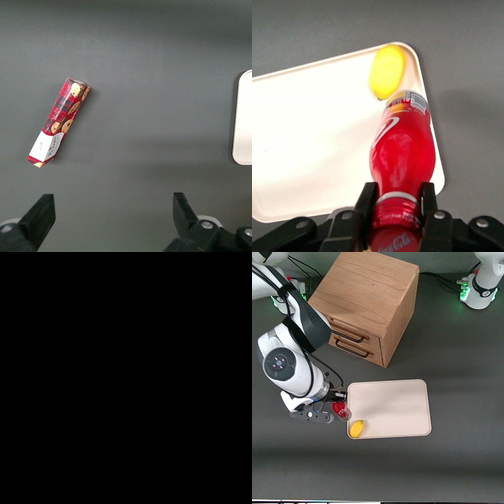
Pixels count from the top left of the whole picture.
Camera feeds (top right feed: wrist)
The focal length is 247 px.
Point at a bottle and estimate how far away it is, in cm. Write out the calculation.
Pixel: (402, 153)
Endpoints: (371, 175), (432, 175)
Apparent size = 432 - 371 = 61 px
Physical size ≈ 3.9 cm
Distance = focal length · physical size / apparent size = 247 · 3.9 / 61 = 15.8 cm
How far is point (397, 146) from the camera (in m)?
0.161
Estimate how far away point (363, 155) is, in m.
0.428
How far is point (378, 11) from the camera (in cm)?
38.7
